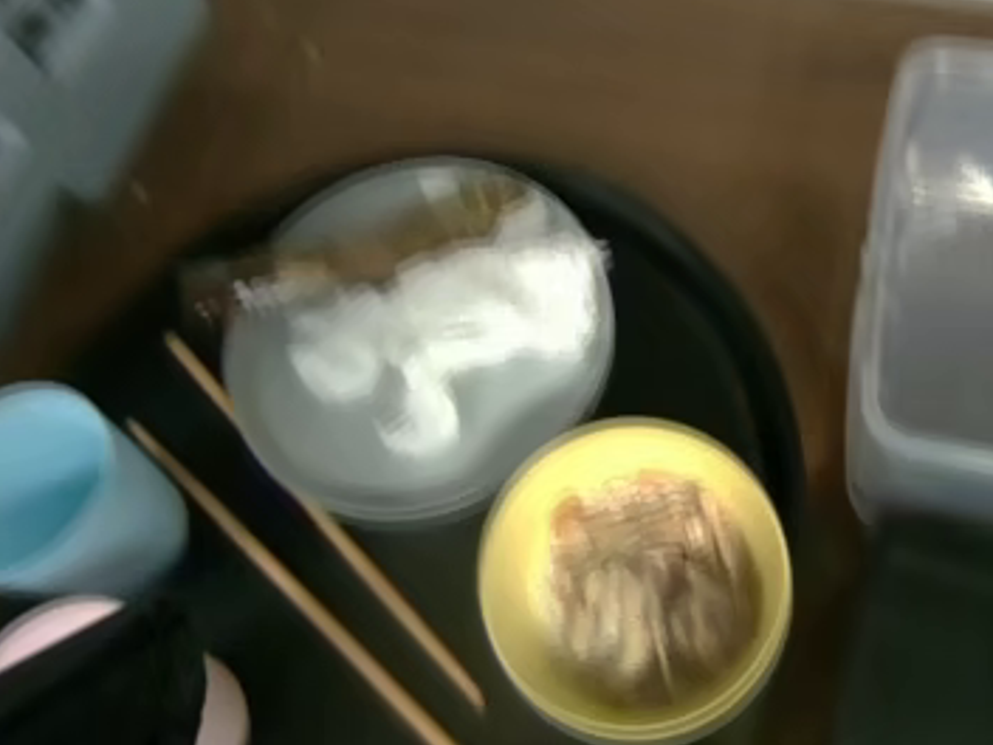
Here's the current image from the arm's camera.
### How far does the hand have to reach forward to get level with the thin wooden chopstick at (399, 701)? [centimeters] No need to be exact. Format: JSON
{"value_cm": 20}

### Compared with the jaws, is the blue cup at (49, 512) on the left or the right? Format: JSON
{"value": "left"}

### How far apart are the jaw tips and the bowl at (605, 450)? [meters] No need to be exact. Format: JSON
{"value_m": 0.30}

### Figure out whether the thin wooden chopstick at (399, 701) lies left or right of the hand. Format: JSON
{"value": "left"}

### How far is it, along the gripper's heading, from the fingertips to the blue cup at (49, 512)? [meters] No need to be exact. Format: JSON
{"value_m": 0.24}

